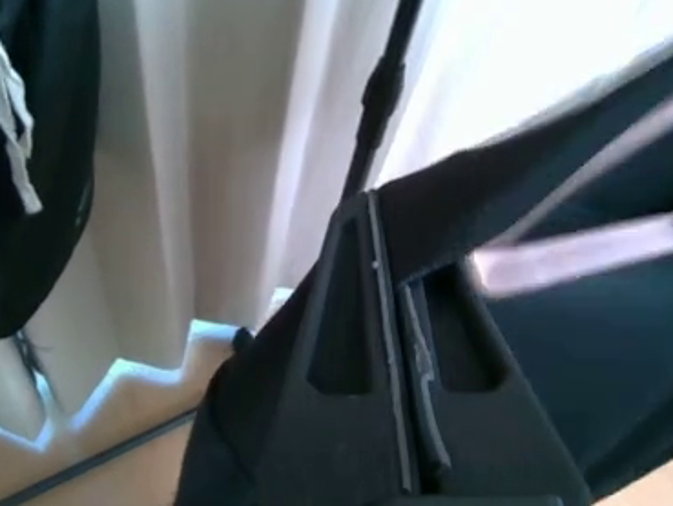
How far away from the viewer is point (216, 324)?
117.8 cm

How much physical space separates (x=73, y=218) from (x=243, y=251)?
0.436m

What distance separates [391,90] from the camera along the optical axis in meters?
0.528

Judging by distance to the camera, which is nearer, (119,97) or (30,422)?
(119,97)

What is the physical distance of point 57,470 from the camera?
1.032 meters

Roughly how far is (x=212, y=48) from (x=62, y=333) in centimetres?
50.7

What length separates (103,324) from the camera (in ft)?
3.108

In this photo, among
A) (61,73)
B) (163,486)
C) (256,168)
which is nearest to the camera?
(61,73)

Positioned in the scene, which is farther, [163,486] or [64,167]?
[163,486]

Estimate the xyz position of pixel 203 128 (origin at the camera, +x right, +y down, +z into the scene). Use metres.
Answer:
(-0.164, -0.154, 0.726)

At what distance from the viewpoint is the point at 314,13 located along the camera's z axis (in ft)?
2.199

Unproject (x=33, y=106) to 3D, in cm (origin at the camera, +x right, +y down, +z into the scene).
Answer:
(-20.3, -9.8, 39.3)

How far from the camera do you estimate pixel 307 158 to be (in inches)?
34.42

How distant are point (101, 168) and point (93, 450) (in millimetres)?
613

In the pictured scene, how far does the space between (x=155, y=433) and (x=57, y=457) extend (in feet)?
0.553

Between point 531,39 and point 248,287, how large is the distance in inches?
24.48

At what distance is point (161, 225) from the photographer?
78.6 cm

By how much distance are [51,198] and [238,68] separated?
0.280 m

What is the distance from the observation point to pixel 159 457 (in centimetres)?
107.9

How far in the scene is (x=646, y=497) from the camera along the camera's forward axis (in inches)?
46.32

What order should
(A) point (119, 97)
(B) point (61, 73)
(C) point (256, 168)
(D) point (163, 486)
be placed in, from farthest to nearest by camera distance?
(D) point (163, 486) > (C) point (256, 168) > (A) point (119, 97) > (B) point (61, 73)

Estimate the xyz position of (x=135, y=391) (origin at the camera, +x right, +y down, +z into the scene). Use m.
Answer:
(-0.384, 0.264, 1.142)
